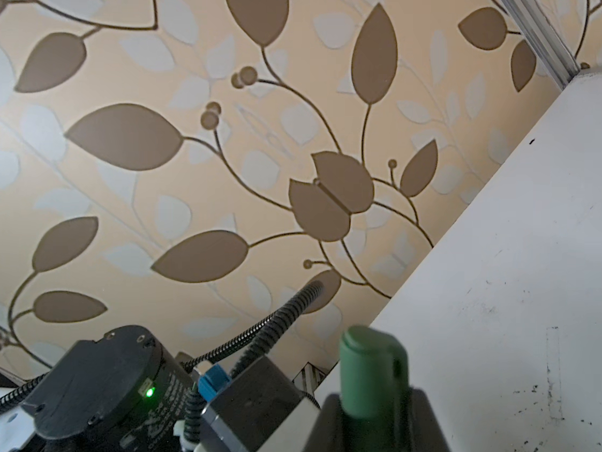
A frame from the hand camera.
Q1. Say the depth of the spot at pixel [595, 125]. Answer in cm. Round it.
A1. 44 cm

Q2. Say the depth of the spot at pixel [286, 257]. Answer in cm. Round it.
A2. 67 cm

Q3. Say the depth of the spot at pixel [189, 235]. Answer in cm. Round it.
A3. 65 cm

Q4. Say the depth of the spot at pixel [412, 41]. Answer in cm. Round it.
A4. 59 cm

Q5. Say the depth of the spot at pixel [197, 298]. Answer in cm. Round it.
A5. 68 cm

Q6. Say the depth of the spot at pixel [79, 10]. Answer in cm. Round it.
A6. 57 cm

